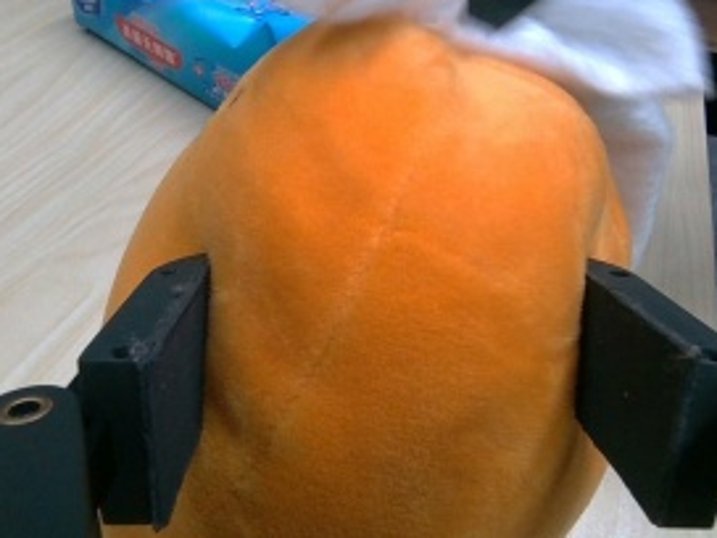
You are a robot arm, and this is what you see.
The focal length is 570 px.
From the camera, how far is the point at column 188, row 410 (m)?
About 0.08 metres
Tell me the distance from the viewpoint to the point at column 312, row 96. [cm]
About 9 centimetres
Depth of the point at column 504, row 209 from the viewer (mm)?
About 79 millimetres
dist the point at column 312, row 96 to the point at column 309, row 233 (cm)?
About 2 centimetres
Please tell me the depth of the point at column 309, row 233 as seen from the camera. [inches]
About 3 inches
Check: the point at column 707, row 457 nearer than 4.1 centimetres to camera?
Nope
